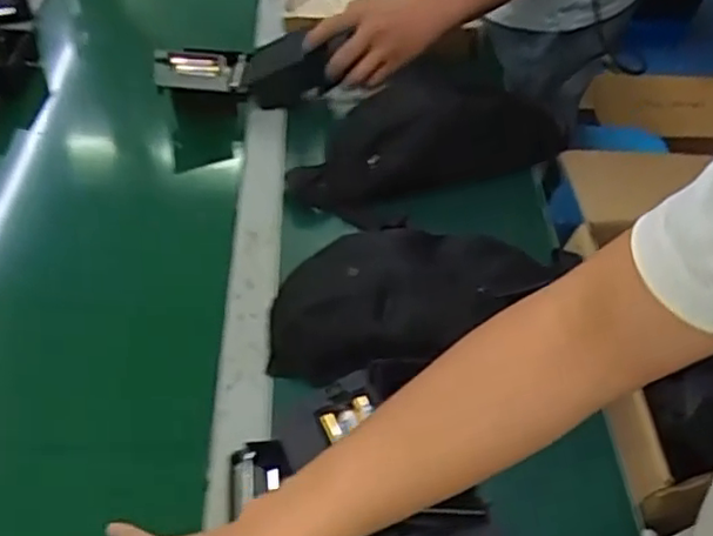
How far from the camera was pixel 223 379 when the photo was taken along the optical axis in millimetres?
658

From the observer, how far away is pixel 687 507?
538 millimetres

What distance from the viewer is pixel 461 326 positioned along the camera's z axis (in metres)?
0.639

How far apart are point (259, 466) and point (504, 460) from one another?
0.766 ft

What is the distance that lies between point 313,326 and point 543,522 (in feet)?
0.808

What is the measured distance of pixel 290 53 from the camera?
97.4cm

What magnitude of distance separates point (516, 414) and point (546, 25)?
0.730 m

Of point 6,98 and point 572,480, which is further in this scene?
point 6,98

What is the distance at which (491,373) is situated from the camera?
0.388m

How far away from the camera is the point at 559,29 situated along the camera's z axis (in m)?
0.983

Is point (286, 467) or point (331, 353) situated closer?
point (286, 467)

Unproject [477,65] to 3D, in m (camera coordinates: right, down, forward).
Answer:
(0.156, -0.258, 0.947)

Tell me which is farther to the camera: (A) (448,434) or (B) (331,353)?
(B) (331,353)

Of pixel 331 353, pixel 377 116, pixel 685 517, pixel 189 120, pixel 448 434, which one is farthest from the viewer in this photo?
pixel 189 120

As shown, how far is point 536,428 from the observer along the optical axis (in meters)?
0.394

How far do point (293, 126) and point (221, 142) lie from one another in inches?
3.57

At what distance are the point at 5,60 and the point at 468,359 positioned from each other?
77.6 centimetres

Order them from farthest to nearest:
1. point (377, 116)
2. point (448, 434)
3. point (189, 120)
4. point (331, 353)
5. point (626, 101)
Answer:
1. point (626, 101)
2. point (189, 120)
3. point (377, 116)
4. point (331, 353)
5. point (448, 434)

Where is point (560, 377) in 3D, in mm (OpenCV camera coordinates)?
(108, 58, 381)

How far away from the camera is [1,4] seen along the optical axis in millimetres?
1035

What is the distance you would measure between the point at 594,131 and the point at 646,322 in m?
1.148

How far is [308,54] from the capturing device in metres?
0.871

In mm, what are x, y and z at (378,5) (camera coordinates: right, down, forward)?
(26, -291, 836)
